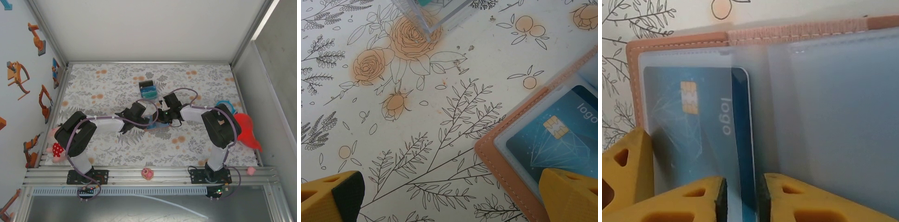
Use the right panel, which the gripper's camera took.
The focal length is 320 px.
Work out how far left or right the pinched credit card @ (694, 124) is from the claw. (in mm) left: 17 millimetres
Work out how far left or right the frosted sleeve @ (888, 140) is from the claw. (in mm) right: 35 millimetres
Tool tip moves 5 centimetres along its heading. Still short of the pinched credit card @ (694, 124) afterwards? no
